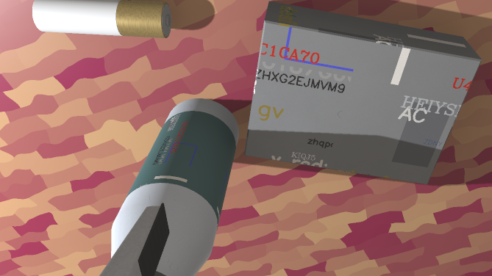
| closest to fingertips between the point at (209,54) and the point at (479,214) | The point at (209,54). |
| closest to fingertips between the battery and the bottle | The bottle. |
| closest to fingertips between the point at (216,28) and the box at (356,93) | The box. |
